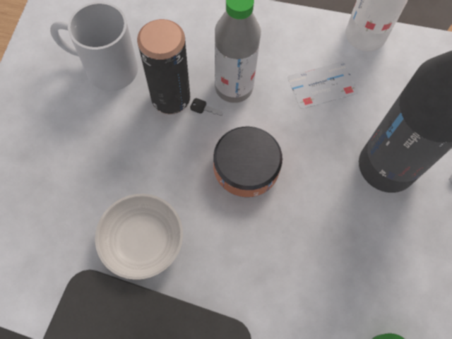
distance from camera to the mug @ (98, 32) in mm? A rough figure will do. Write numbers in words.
Six hundred forty-four millimetres

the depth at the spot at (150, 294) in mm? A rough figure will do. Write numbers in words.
Five hundred fifty-one millimetres

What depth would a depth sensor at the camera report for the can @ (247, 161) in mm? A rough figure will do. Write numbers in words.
Five hundred eighty-seven millimetres

